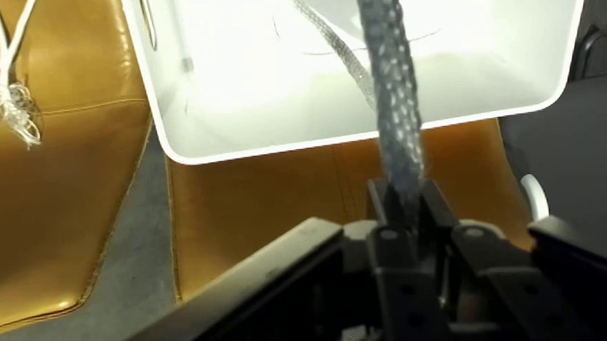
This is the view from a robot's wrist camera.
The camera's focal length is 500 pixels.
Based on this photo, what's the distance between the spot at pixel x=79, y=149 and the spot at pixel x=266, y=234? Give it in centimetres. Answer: Close to 22.1 centimetres.
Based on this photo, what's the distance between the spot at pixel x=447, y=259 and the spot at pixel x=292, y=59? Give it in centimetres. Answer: Close to 47.8 centimetres.
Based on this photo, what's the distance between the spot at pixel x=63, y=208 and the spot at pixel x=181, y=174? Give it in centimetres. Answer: Close to 11.5 centimetres.
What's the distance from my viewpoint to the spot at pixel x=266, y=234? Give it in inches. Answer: Approximately 18.8 inches.
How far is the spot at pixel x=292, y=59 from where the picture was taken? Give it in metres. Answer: I'd estimate 0.579 metres.
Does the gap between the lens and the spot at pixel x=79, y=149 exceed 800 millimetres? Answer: No
